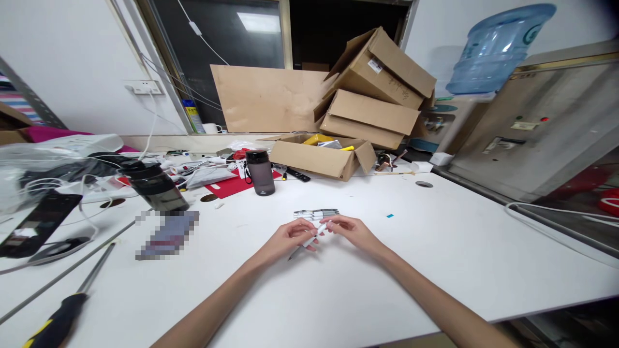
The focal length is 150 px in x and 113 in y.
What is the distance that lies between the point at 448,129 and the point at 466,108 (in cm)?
14.1

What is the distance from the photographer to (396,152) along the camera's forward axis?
1120mm

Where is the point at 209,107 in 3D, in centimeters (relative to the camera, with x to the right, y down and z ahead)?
(-74.2, -59.8, 105.6)

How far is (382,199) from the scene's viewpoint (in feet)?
1.878

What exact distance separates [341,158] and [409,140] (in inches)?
33.15

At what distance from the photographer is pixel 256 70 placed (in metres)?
0.946

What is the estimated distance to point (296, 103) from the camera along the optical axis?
1065 millimetres

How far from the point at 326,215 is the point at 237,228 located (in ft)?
0.866

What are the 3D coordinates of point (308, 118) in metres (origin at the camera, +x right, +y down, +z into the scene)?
(-0.055, -0.524, 1.127)

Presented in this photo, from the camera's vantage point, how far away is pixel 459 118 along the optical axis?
2.662ft

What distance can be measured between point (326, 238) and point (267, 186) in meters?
0.316

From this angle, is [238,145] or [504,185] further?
[238,145]

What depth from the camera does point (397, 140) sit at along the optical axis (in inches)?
32.39

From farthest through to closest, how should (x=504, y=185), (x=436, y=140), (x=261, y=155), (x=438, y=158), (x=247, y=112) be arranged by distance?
(x=247, y=112), (x=436, y=140), (x=438, y=158), (x=504, y=185), (x=261, y=155)

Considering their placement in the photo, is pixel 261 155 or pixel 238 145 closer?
pixel 261 155

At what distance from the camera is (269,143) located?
1.089 meters

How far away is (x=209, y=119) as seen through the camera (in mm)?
1102

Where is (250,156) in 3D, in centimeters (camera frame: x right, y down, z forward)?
(-20.9, -6.6, 48.0)

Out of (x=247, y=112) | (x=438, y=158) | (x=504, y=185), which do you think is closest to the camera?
(x=504, y=185)

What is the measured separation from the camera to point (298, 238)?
317mm

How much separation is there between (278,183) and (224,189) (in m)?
0.217

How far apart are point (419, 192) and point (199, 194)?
0.878 m
